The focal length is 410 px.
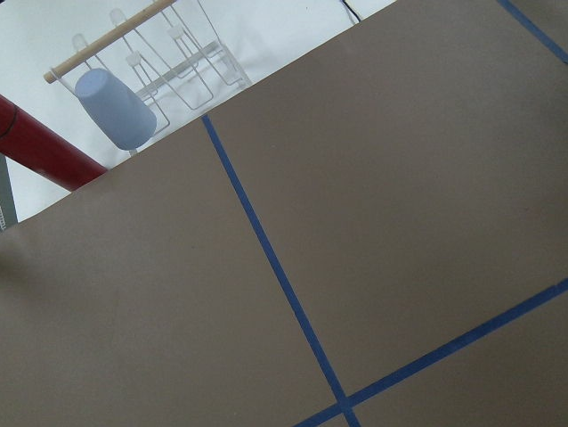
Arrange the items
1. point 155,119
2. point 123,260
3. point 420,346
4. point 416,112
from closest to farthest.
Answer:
point 420,346
point 416,112
point 123,260
point 155,119

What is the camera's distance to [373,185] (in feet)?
1.582

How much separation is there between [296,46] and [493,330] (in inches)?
20.90

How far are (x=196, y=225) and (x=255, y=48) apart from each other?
368 millimetres

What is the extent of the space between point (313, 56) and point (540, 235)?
0.354 m

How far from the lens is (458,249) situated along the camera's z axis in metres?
0.435

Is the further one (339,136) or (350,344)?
(339,136)

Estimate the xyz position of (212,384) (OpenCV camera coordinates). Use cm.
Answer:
(-7.9, 18.8, 45.4)

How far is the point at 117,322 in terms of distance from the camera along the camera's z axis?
50.8 cm

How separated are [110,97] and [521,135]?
0.534 metres

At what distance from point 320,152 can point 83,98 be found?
350 millimetres

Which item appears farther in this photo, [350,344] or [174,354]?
[174,354]

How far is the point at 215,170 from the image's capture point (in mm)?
545

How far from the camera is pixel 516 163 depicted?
1.469 ft

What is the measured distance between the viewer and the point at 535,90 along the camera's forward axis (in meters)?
0.468

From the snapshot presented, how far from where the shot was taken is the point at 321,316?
44.8cm

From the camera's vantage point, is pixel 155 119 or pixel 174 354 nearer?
pixel 174 354

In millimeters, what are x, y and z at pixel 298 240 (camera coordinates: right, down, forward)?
(17, 31, 484)

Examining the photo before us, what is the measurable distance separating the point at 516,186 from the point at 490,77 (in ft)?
0.460

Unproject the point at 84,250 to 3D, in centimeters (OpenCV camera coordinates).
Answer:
(-26.8, 5.0, 55.6)

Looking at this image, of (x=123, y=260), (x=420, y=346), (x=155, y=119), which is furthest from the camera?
(x=155, y=119)

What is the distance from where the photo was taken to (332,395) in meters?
0.419

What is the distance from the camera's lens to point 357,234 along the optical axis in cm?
46.8
